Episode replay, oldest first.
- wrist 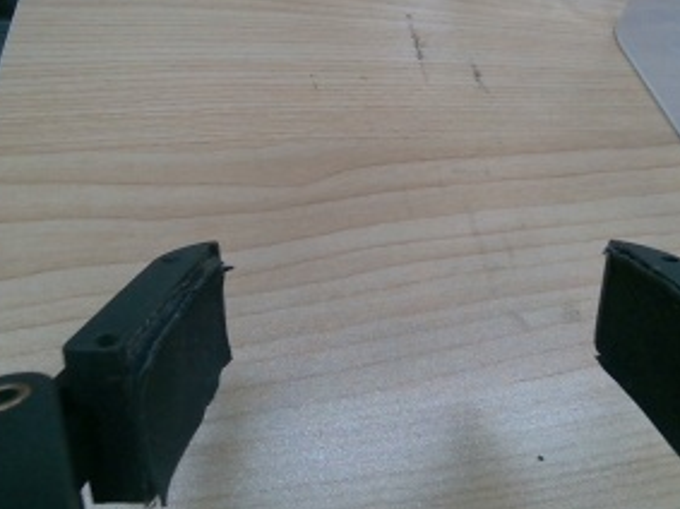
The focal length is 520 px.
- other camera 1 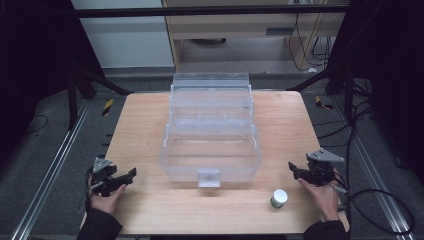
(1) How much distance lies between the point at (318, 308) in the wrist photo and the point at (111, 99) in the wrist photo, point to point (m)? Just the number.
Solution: 0.105
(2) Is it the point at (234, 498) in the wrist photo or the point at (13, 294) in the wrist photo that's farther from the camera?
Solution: point at (13, 294) in the wrist photo
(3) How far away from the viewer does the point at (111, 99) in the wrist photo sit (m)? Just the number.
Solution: 0.179
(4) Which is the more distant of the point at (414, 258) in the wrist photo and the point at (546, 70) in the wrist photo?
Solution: point at (546, 70) in the wrist photo
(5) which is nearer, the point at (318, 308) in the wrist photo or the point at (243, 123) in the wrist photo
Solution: point at (318, 308) in the wrist photo
